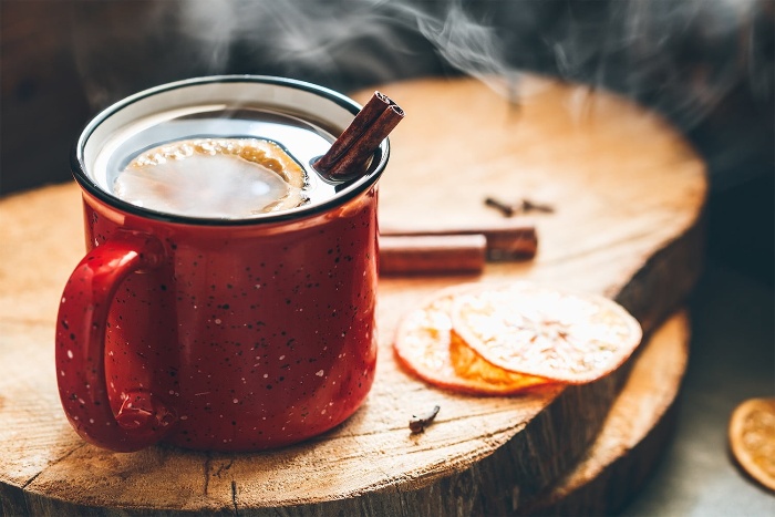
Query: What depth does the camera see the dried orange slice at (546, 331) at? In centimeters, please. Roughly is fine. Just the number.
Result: 41
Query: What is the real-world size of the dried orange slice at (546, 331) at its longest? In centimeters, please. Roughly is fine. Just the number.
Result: 6
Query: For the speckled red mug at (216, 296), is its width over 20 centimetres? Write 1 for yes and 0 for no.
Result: 0
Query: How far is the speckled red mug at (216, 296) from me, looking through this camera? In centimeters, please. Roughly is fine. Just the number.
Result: 34
